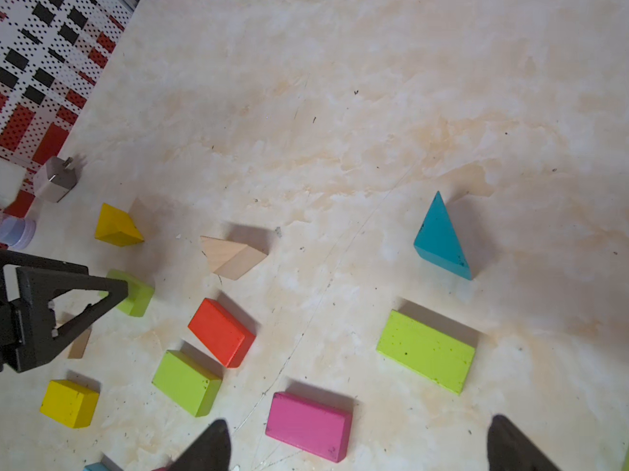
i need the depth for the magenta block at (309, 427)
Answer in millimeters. 226 millimeters or so.
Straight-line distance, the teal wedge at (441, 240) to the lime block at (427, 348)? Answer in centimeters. I'd say 6.7 centimeters.
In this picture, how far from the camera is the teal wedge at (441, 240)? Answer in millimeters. Somewhere near 213 millimeters.
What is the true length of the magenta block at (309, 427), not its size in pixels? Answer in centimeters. I make the magenta block at (309, 427) about 6.2 centimeters.
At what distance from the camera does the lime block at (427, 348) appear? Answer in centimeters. Its depth is about 21.2 centimeters.
